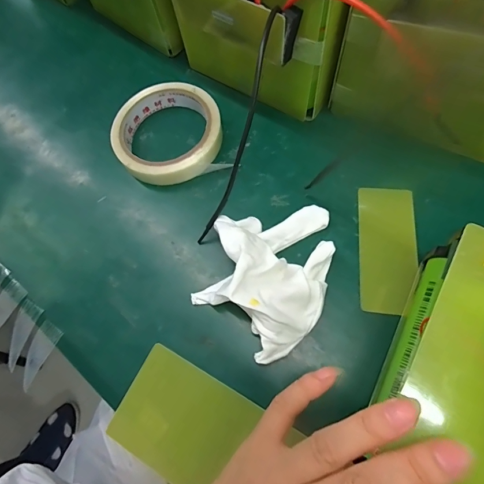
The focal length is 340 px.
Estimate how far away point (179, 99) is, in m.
0.30
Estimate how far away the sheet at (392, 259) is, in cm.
25.2
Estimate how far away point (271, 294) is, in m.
0.22
